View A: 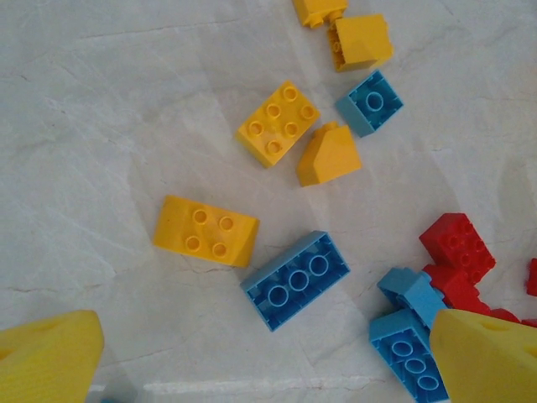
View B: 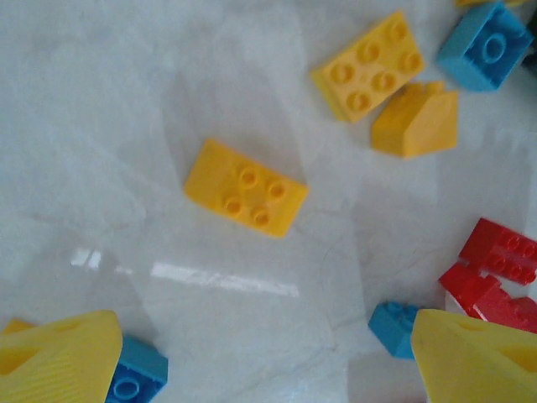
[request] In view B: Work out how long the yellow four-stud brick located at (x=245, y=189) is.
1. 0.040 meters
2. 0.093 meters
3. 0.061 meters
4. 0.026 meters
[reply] 3
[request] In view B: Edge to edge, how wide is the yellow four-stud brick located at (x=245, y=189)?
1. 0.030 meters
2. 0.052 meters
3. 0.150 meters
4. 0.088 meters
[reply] 1
